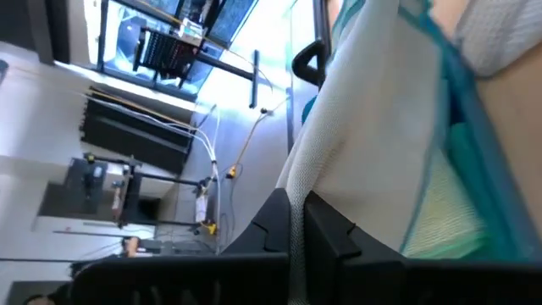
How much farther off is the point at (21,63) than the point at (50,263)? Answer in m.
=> approx. 0.68 m
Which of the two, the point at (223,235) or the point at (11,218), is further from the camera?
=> the point at (11,218)
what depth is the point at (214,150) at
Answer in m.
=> approx. 3.50 m
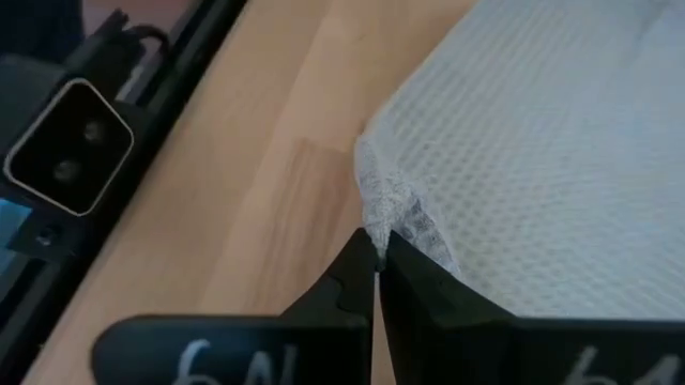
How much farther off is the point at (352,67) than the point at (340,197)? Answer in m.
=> approx. 0.03 m
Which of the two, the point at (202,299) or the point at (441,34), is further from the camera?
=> the point at (441,34)
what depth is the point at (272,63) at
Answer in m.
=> approx. 0.20 m
